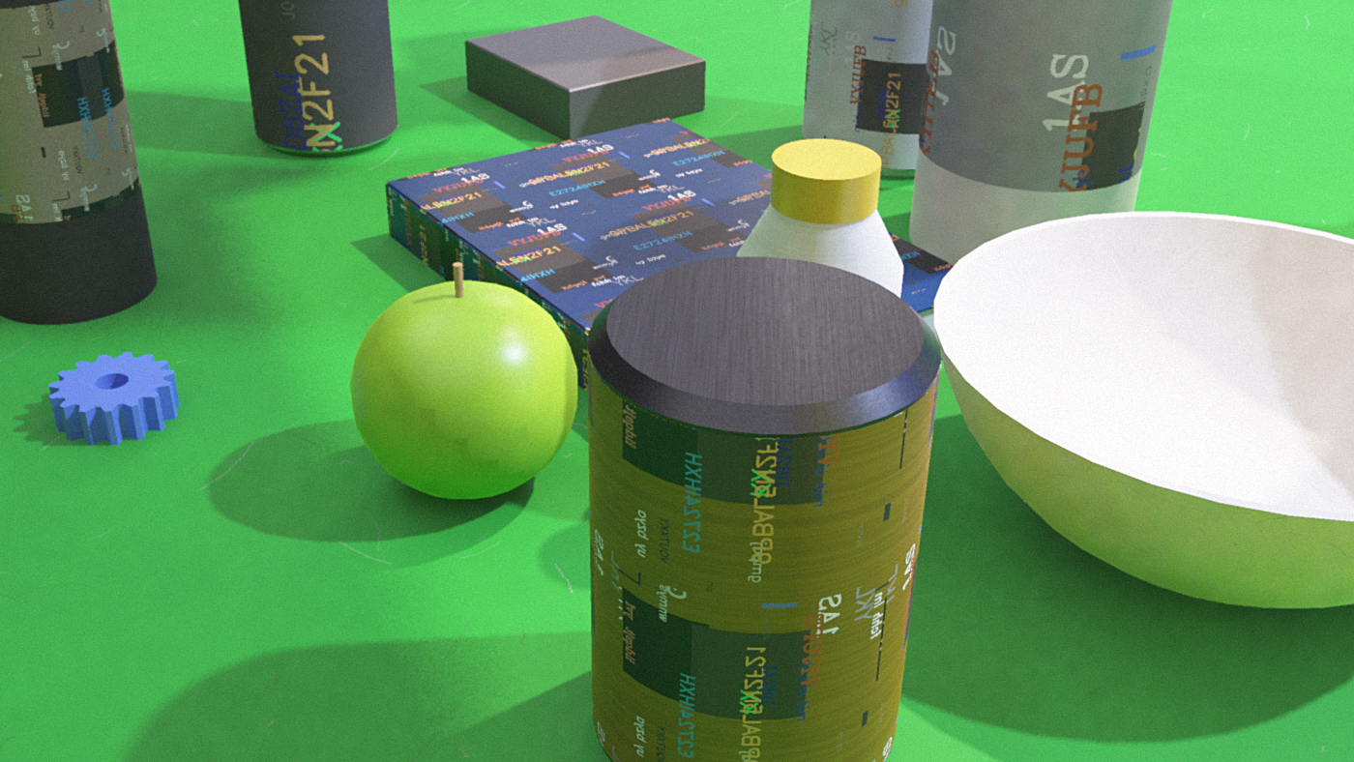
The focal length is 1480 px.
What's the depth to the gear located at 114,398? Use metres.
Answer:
0.47
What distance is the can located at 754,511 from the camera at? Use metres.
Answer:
0.29
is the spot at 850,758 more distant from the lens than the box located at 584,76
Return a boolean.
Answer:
False
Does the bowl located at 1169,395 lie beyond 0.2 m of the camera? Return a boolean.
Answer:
True
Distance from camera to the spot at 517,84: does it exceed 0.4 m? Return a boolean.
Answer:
True
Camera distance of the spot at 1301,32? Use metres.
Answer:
0.88
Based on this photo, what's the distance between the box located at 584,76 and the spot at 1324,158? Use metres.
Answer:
0.35
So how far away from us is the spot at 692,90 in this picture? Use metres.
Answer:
0.73
